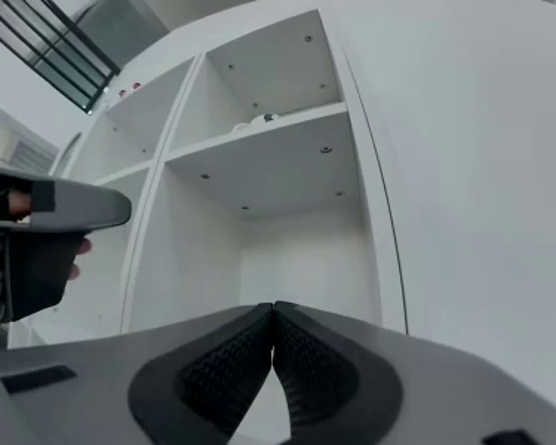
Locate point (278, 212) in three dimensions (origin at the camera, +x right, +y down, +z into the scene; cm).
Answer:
(0.0, -1.9, 46.2)

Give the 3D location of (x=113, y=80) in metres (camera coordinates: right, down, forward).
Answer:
(-1.863, -1.523, 1.850)

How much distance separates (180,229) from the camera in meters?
0.32

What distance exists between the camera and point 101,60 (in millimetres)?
1747

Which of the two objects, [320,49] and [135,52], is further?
[135,52]

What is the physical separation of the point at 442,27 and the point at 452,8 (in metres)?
0.21

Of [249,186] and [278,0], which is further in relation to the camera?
[278,0]

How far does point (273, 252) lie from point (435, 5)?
108.8 cm

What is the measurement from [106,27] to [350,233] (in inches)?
160.32

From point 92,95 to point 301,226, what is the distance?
2778mm

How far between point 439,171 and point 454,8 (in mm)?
792

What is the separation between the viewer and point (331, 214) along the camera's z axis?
435 millimetres

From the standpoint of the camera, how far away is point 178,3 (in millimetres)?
2066

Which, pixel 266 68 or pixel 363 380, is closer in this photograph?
pixel 363 380

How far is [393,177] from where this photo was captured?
16.7 cm

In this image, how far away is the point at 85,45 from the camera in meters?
1.54

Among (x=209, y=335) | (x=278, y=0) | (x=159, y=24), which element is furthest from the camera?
(x=159, y=24)

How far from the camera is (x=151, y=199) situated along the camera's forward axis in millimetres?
276

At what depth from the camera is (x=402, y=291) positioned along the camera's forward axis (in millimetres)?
142

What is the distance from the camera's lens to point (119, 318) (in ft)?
0.76

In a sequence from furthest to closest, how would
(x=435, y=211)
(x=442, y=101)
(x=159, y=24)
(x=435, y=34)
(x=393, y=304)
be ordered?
(x=159, y=24)
(x=435, y=34)
(x=442, y=101)
(x=435, y=211)
(x=393, y=304)

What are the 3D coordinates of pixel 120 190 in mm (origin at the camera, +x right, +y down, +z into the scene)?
(-310, -55, 386)
